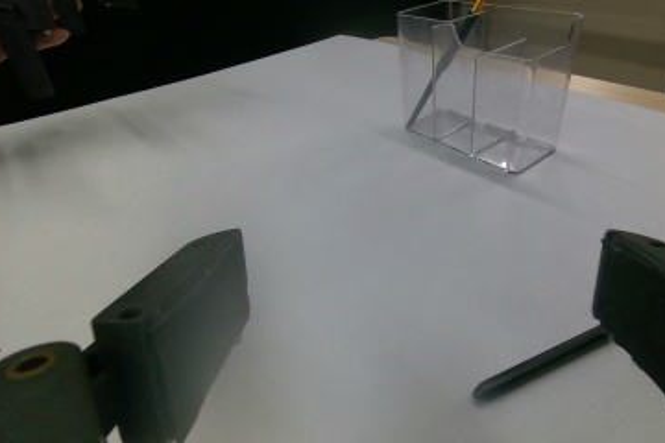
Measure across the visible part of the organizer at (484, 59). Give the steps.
Actual size ≈ 13.2 cm
Opposite edges: (400, 78), (566, 95)
Size in the image = sqrt((566 - 400)^2 + (95 - 78)^2) = 167 px
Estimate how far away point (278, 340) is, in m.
0.201
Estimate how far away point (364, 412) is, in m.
0.167
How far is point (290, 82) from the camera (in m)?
0.510
